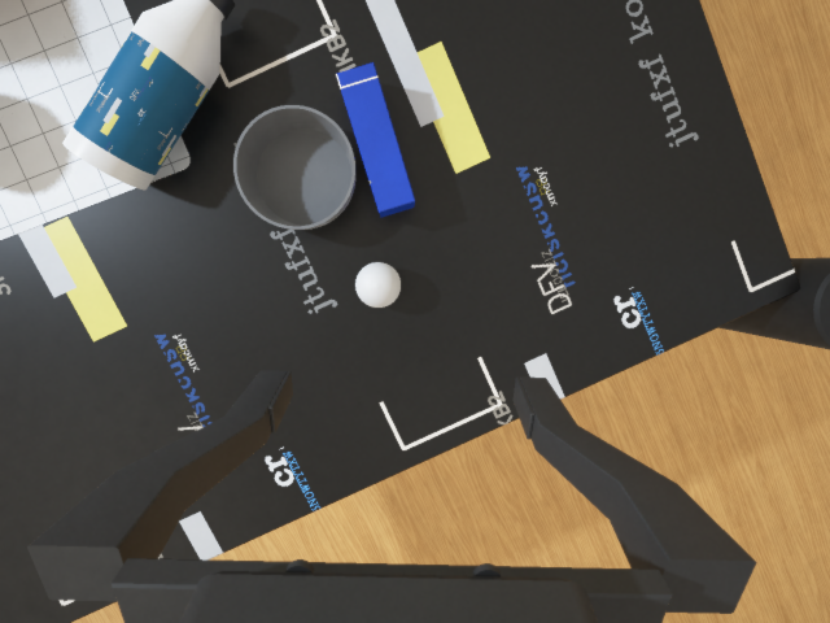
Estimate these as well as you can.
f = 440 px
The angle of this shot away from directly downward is 6 degrees.
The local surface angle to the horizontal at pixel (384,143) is 0 degrees.
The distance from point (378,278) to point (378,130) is 11.9 centimeters.
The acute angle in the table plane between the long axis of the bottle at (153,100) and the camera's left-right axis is 55 degrees.
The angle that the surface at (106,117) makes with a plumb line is 88 degrees.
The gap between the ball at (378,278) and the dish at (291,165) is 4.8 centimeters.
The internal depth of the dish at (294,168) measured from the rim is 3.8 centimeters.
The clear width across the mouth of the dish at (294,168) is 9.2 centimeters.
